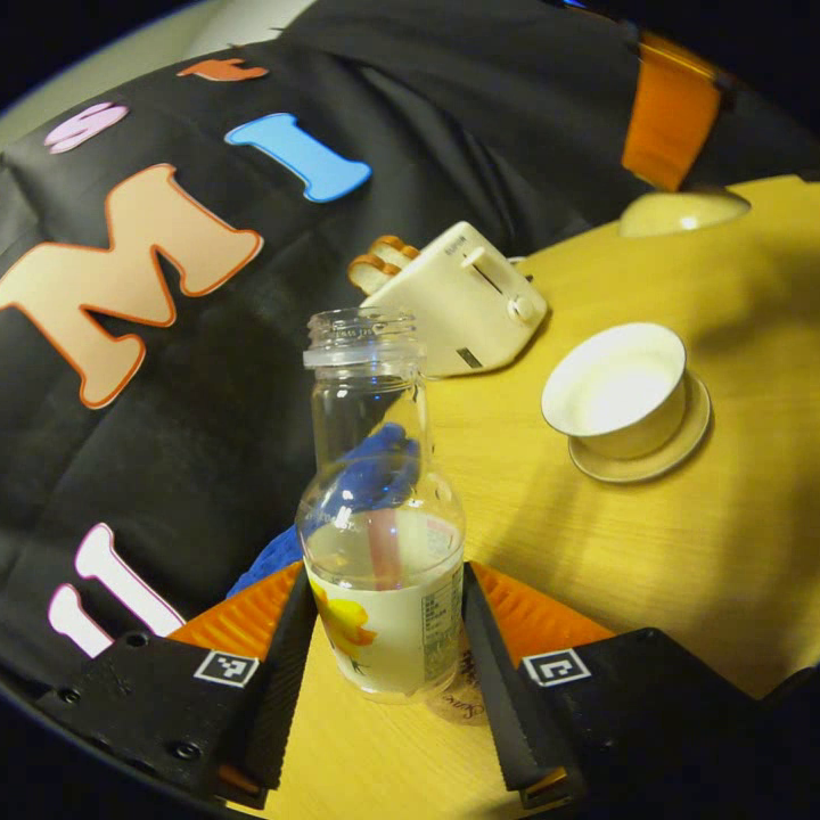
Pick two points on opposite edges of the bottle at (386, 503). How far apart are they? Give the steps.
Real size ≈ 4.9 cm
Endpoints: (296, 523), (451, 489)
Size in the image = sqrt((451 - 296)^2 + (523 - 489)^2) = 159 px
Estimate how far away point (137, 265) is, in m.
0.369
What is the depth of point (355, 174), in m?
0.503
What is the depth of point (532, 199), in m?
0.529
